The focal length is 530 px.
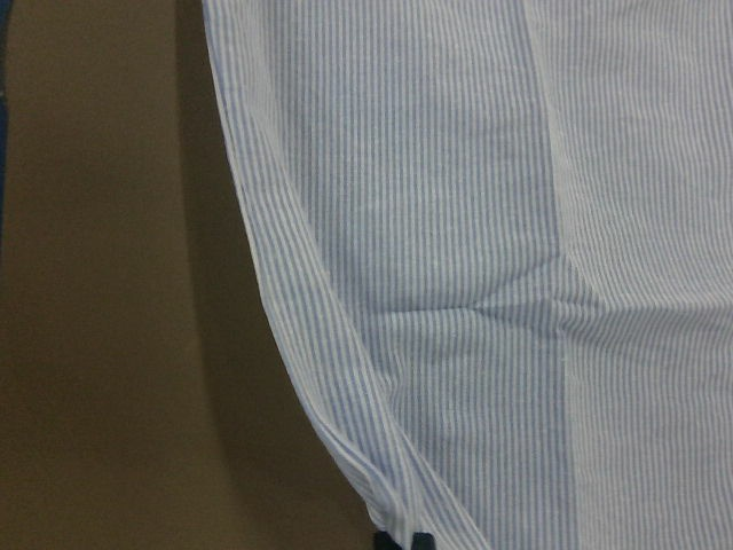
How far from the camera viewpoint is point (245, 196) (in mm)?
179

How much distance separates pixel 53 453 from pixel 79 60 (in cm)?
13.4

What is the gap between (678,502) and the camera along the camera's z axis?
198 millimetres

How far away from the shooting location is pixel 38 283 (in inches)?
6.94

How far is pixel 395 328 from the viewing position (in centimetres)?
18.8

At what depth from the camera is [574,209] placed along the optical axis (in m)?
0.200

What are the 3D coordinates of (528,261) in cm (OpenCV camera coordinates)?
(5.9, -0.6, 19.3)

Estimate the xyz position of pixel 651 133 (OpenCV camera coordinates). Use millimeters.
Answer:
(114, -58, 214)

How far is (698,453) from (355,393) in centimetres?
13.7

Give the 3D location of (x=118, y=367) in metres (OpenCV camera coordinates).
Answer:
(-0.082, 0.030, 0.177)

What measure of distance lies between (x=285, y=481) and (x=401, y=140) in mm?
127

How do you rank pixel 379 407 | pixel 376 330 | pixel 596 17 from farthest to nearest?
pixel 596 17, pixel 376 330, pixel 379 407

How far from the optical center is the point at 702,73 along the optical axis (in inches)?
8.61

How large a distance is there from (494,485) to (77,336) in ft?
0.493

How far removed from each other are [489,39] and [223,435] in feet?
0.576

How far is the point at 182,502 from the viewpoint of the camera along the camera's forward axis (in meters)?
0.174

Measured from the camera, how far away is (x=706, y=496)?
0.199 metres

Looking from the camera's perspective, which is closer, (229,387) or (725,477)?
(229,387)

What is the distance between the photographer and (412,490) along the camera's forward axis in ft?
0.515

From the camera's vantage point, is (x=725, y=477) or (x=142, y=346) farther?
(x=725, y=477)

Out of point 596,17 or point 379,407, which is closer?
point 379,407

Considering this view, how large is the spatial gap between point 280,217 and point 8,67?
0.109m

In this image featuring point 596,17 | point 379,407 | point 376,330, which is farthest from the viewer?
point 596,17
